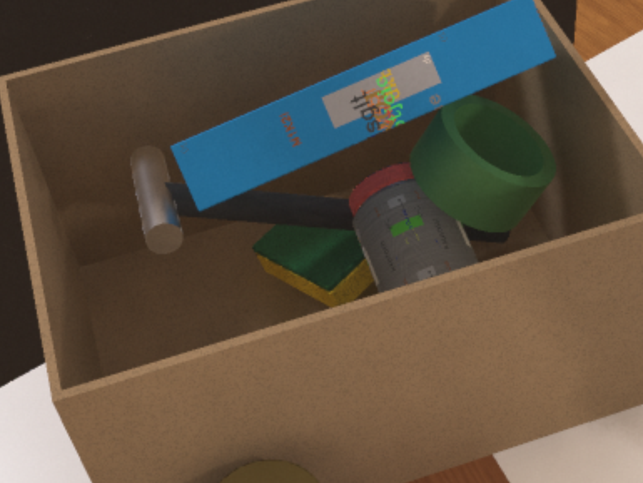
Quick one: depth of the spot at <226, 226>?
1045 mm
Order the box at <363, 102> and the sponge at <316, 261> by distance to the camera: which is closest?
the box
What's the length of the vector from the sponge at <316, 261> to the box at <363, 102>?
208 mm
